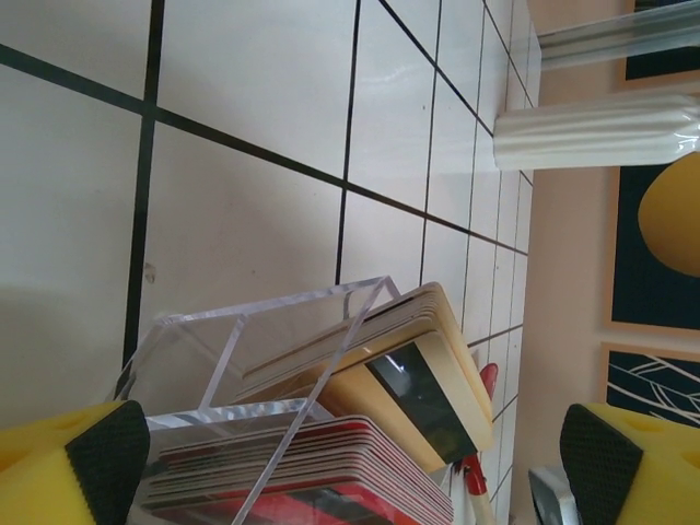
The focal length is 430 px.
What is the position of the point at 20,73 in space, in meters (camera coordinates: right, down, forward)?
(-0.070, -0.041, 0.091)

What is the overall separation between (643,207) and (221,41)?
2.113ft

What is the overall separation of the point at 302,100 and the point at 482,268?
11.57 inches

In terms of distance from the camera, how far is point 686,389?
1.858 feet

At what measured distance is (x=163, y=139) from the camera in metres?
0.121

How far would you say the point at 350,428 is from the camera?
0.108m

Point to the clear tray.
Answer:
[253, 350]

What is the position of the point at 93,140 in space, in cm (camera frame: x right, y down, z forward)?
(-6.2, -3.0, 10.5)

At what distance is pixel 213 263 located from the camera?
139 millimetres

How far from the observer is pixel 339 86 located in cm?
19.3

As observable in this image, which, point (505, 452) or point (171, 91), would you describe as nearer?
point (171, 91)

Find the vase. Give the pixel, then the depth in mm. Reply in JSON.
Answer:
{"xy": [596, 131], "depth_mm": 372}

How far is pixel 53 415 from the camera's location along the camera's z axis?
0.101m

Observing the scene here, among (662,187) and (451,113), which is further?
(662,187)

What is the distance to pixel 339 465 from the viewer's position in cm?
10.2

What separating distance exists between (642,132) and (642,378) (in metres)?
0.388

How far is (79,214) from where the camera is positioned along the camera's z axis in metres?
0.103

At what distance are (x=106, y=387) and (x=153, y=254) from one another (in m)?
0.037

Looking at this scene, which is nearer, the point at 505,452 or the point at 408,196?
the point at 408,196
